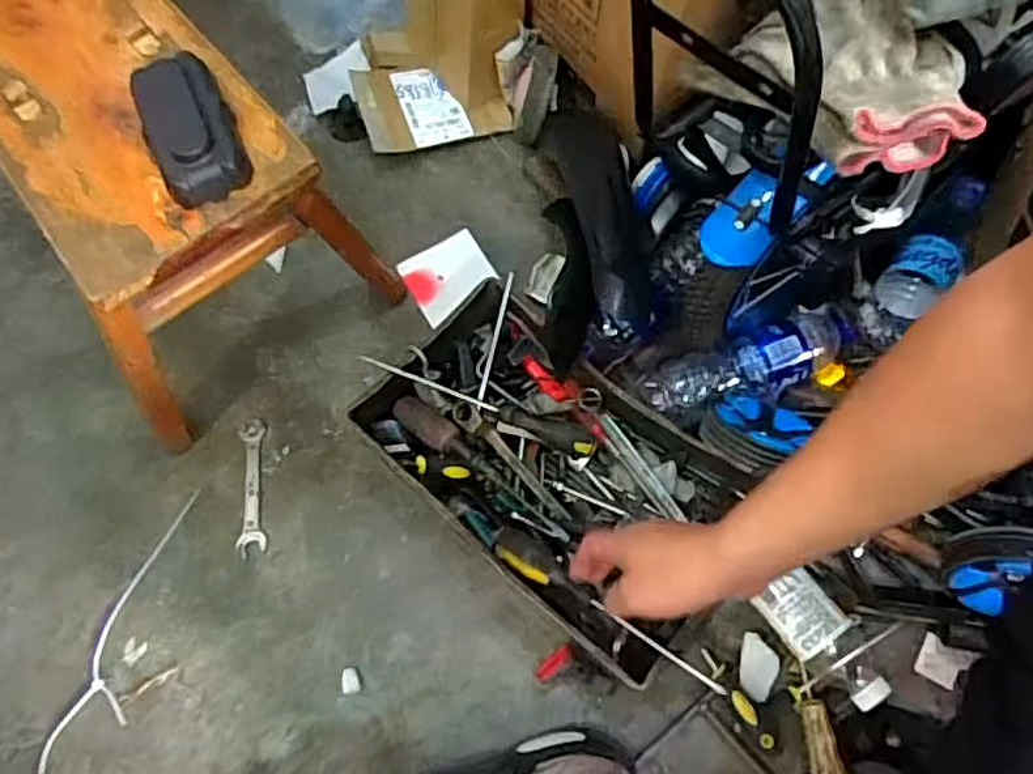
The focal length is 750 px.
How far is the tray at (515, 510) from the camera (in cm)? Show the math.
Edges: (361, 356), (693, 667)
Real size parallel to the image plane: about 44.2 cm
Size in the image = sqrt((693 - 361)^2 + (667 - 356)^2) = 455 px
Depth = focal length * real size / size in the image = 750 * 44.2 / 455 = 72.9 cm
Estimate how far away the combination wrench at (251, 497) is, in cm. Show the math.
Edges: (248, 421), (247, 557)
Real size parallel to the image plane: about 14.2 cm
Size in the image = sqrt((248 - 247)^2 + (557 - 421)^2) = 136 px
Depth = focal length * real size / size in the image = 750 * 14.2 / 136 = 78.3 cm
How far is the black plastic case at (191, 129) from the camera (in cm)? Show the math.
Edges: (159, 58), (222, 201)
Real size parallel to the image plane: about 9.5 cm
Size in the image = sqrt((222 - 159)^2 + (201 - 58)^2) = 156 px
Depth = focal length * real size / size in the image = 750 * 9.5 / 156 = 45.7 cm
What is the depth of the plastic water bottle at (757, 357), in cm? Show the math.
Edges: (652, 407), (887, 315)
Real size parallel to the image plane: about 24.4 cm
Size in the image = sqrt((887 - 652)^2 + (407 - 315)^2) = 252 px
Depth = focal length * real size / size in the image = 750 * 24.4 / 252 = 72.6 cm
